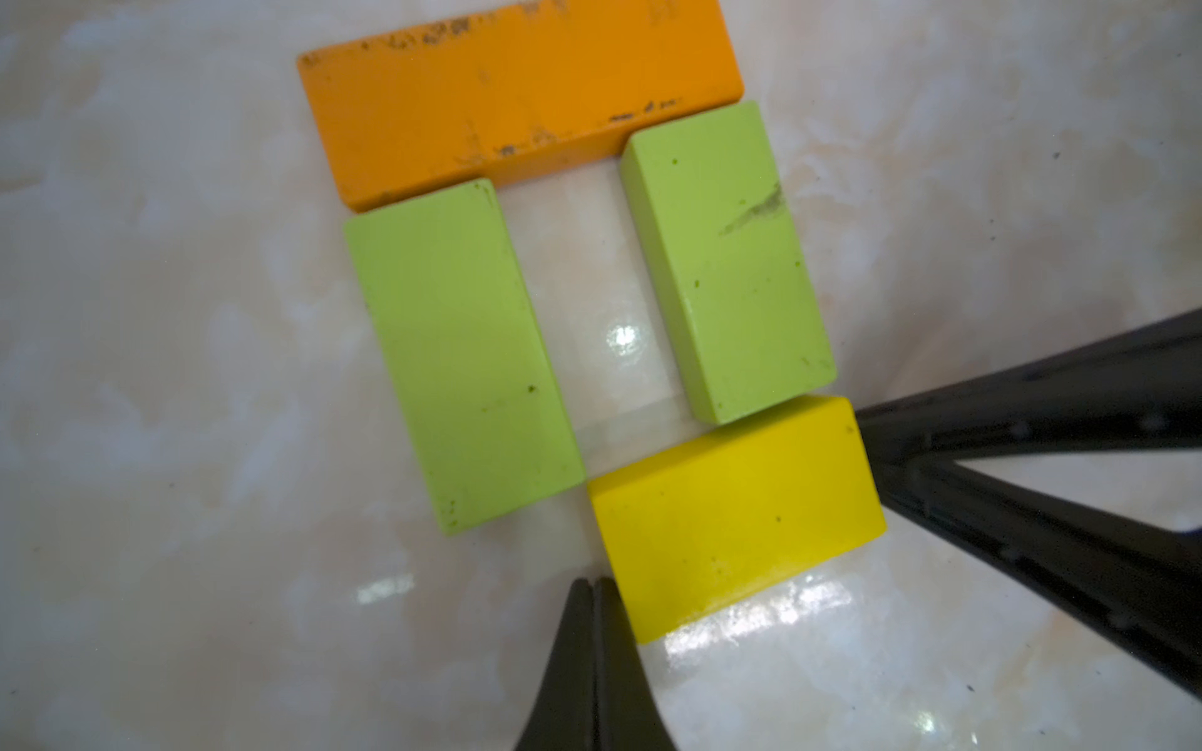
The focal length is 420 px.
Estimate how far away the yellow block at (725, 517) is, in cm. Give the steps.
Real span ≈ 5.6 cm
Endpoints: (612, 564), (867, 461)
Apparent span = √((867 - 612)² + (564 - 461)²) = 275 px
Depth = focal length · real span / apparent span = 420 · 5.6 / 275 = 8.6 cm
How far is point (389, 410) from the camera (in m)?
0.09
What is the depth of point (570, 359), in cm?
9.8
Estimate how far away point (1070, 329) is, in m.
0.12
